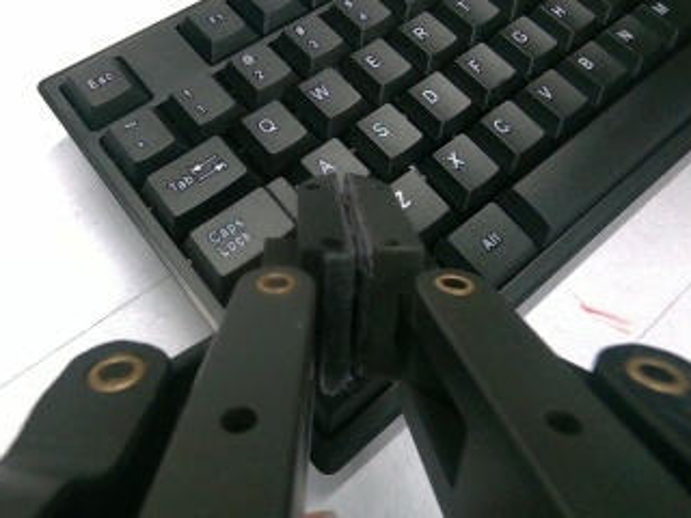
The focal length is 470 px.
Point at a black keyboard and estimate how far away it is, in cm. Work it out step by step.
Position in the image: (521, 106)
Endpoints: (89, 160), (674, 160)
Span in the image = 674 - 89 = 585 px
True span: about 15.9 cm
Depth = focal length * true span / span in the image = 470 * 15.9 / 585 = 12.8 cm
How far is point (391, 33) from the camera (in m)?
0.145
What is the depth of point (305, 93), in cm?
12.7
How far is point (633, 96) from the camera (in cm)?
13.3
